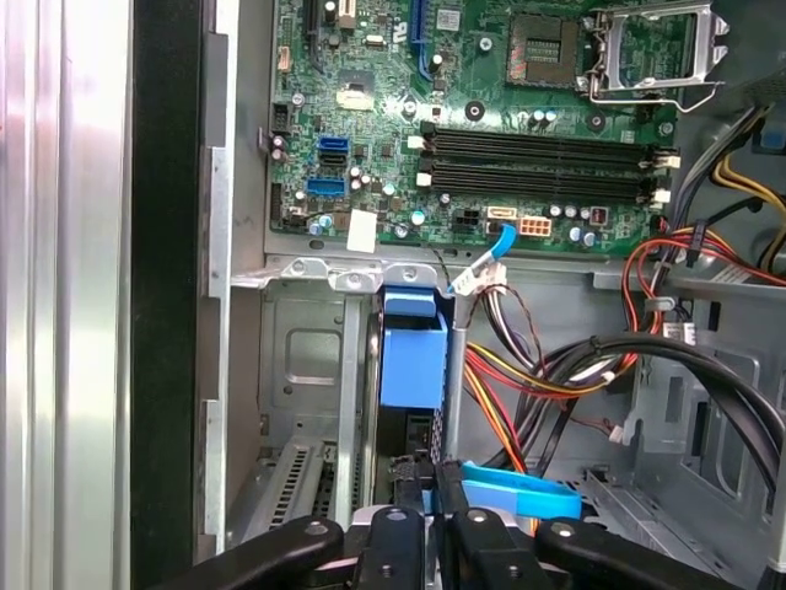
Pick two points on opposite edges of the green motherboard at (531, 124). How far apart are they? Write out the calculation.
Actual span ~ 24.6 cm
Opposite edges: (273, 112), (674, 131)
Apparent span = sqrt((674 - 273)**2 + (131 - 112)**2) = 401 px
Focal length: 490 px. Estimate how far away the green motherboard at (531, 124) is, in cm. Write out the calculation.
Distance = focal length * actual span / apparent span = 490 * 24.6 / 401 = 30.1 cm
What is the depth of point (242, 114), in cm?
23.7
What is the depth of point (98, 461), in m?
0.326
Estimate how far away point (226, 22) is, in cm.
14.2
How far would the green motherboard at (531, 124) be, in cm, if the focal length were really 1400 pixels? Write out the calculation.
Distance = focal length * actual span / apparent span = 1400 * 24.6 / 401 = 85.9 cm
